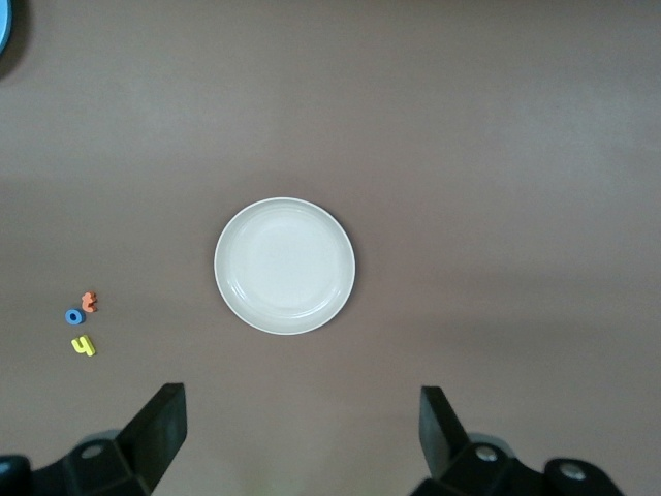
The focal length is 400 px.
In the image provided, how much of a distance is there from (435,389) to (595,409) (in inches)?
24.83

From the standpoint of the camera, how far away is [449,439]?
0.374ft

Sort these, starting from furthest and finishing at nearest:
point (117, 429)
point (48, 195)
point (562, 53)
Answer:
point (117, 429)
point (48, 195)
point (562, 53)

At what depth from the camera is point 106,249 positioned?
1.951 ft

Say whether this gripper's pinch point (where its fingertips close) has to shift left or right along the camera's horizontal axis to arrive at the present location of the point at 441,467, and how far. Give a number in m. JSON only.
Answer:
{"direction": "right", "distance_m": 0.043}

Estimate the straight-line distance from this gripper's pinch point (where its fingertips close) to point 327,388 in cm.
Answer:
48.5

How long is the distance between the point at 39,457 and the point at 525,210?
873mm

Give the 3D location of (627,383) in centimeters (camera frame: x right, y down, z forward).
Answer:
(44.8, 20.4, 60.2)

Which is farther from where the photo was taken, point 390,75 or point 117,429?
point 117,429

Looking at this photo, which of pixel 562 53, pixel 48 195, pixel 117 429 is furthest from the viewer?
pixel 117 429

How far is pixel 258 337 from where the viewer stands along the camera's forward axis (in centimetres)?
61.2

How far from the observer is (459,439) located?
0.374ft

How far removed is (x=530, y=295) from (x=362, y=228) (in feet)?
0.872

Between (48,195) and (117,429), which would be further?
(117,429)

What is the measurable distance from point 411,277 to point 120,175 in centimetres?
44.7

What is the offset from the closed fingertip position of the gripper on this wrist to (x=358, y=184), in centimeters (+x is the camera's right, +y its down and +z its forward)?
(4.7, -15.1, 39.9)

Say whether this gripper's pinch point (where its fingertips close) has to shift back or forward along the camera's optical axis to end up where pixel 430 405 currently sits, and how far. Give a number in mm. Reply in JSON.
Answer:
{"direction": "back", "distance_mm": 32}

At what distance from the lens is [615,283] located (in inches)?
22.61

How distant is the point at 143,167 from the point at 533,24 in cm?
56.5

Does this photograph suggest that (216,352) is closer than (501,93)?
No

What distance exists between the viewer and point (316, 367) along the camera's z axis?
0.617 m

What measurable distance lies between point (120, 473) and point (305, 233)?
48.0 centimetres

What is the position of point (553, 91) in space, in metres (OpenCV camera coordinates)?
(0.294, -0.212, 0.530)

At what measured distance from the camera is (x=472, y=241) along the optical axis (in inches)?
22.49

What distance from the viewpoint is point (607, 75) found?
1.719ft

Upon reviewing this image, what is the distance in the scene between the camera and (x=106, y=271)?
60.1 centimetres

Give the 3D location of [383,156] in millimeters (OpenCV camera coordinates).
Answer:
(70, -129, 554)
